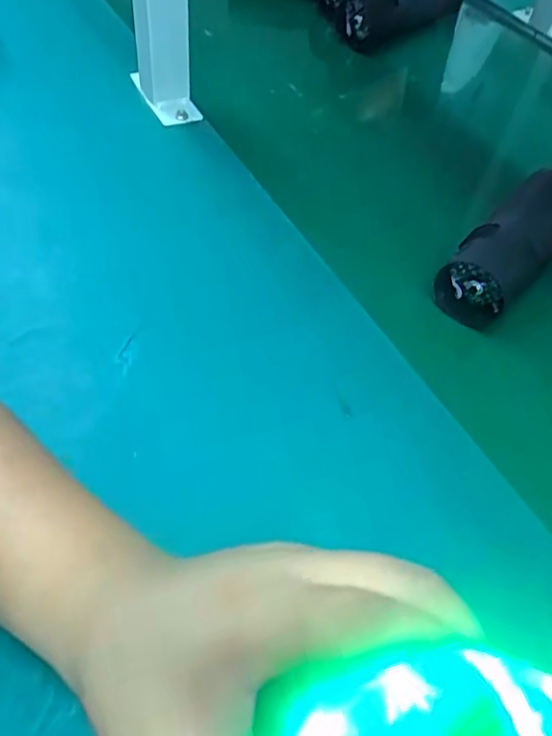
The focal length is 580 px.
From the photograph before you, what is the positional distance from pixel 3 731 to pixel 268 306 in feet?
0.988

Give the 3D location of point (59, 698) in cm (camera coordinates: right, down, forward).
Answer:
(-10.0, 15.3, 27.5)

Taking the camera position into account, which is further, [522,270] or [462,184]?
[462,184]

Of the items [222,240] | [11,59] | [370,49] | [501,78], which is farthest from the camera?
[501,78]

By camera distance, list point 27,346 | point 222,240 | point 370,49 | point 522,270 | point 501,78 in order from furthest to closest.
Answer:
point 501,78 → point 370,49 → point 222,240 → point 522,270 → point 27,346

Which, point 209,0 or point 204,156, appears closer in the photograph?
point 204,156

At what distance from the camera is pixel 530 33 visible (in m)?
0.765

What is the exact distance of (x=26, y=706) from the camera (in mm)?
271

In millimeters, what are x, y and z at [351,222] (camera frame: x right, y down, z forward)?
(139, -269, 1067)

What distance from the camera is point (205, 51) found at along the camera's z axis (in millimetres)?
712

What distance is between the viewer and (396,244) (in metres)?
1.091

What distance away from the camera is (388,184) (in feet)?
3.376

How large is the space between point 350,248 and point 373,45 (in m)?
0.421

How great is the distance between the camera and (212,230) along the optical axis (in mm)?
512

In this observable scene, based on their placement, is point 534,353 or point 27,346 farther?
point 534,353

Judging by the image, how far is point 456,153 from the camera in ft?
3.110

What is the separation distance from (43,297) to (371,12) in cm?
53.5

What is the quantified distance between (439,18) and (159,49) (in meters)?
0.441

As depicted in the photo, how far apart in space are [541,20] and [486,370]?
0.488 metres

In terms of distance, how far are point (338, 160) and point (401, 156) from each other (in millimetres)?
110

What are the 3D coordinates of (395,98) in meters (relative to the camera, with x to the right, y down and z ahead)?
(0.189, -0.427, 0.906)

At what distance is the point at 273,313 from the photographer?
1.463 ft

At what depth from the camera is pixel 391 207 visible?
3.463 ft
